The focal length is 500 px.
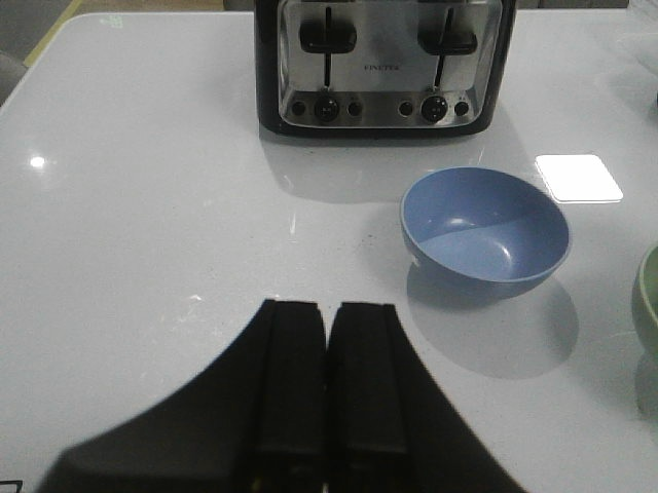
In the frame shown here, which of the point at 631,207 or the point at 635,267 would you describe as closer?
the point at 635,267

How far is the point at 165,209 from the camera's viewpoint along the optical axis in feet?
1.624

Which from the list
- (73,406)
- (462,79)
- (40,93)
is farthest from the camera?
(40,93)

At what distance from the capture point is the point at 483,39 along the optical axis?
0.499 meters

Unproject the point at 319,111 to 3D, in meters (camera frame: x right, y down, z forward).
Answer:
(-0.011, -0.120, 0.540)

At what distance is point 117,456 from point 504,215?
0.440 meters

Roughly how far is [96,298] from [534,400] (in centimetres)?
34.7

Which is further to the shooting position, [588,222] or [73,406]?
[588,222]

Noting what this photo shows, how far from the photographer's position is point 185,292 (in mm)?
423

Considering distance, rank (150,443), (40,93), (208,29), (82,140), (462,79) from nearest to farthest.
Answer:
(150,443) < (462,79) < (82,140) < (40,93) < (208,29)

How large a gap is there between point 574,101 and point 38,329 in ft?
2.112

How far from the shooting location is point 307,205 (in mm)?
502

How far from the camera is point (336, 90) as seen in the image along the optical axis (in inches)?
21.00

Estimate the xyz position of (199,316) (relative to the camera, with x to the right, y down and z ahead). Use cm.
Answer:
(-10.4, 7.5, 40.5)

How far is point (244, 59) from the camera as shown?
2.361 ft

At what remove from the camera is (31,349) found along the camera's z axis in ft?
1.254

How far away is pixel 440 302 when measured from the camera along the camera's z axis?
1.377 feet

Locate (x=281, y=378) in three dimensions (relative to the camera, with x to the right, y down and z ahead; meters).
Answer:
(-0.008, 0.027, 0.087)

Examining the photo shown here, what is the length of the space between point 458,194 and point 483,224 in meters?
0.037

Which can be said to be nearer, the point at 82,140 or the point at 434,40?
the point at 434,40

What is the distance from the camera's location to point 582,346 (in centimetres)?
39.1

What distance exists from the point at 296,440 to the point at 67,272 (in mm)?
425

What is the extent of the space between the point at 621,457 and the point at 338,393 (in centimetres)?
33.4
